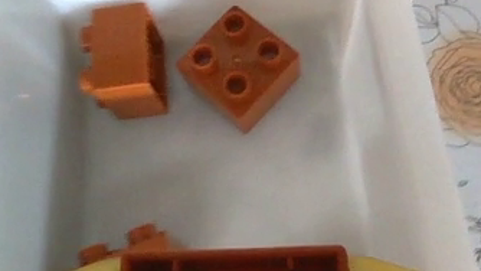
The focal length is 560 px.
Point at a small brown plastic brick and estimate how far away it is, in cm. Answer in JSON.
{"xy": [238, 65], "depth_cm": 19.5}
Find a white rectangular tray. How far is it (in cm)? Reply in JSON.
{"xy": [36, 176], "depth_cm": 16.9}
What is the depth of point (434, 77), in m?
0.208
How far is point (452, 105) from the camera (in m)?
0.203
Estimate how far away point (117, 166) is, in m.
0.207
